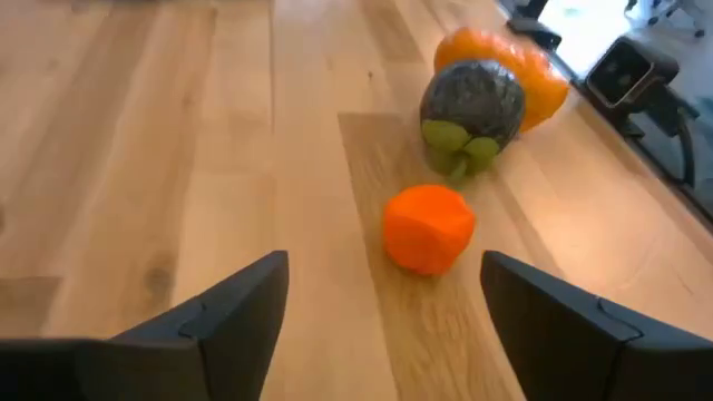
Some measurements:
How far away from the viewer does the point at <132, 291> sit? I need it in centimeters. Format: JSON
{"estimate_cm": 14.9}

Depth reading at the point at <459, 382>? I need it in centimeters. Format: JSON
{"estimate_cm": 14.9}

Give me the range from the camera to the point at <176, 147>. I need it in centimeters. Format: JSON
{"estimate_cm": 20.3}

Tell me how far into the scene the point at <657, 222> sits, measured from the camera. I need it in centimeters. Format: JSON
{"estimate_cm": 23.3}

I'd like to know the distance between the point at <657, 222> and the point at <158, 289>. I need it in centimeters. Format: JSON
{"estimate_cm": 29.2}

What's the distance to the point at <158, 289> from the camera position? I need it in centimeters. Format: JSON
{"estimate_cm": 15.2}

